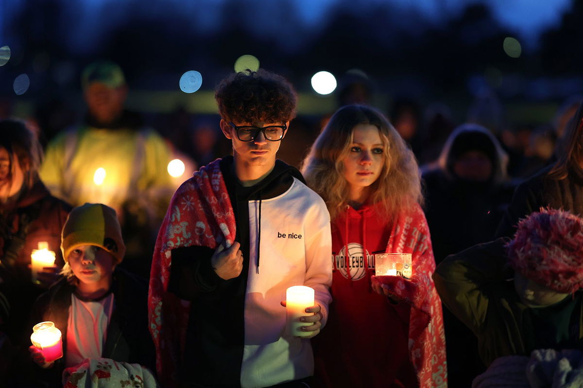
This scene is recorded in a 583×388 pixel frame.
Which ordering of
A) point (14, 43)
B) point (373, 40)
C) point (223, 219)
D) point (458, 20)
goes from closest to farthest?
point (223, 219) → point (14, 43) → point (458, 20) → point (373, 40)

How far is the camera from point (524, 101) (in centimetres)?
2459

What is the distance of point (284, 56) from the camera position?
3356cm

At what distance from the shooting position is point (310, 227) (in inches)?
114

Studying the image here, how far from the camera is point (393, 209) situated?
11.0 ft

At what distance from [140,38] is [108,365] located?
30937 mm

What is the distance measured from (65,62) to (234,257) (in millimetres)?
26123

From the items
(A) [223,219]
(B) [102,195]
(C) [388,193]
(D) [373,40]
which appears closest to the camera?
(A) [223,219]

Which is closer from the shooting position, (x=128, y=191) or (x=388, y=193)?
(x=388, y=193)

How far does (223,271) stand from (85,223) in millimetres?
1147

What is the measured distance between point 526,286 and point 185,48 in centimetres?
3209

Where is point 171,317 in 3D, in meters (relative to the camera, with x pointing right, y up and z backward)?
(-0.65, -0.67, -3.02)

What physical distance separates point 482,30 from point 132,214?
77.8 feet

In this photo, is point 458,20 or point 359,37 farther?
point 359,37

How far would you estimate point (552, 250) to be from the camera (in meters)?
2.43

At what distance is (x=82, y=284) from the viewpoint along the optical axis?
3.33m

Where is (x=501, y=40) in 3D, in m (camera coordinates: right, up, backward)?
(9.32, 6.84, -24.86)

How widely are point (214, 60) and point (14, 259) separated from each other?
30338 mm

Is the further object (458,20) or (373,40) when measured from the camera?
(373,40)

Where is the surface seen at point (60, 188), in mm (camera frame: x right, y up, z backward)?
(-1905, 42, -4633)

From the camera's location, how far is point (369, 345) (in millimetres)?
3178

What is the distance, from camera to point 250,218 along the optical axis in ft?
9.34

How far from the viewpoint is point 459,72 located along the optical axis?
25.2 metres
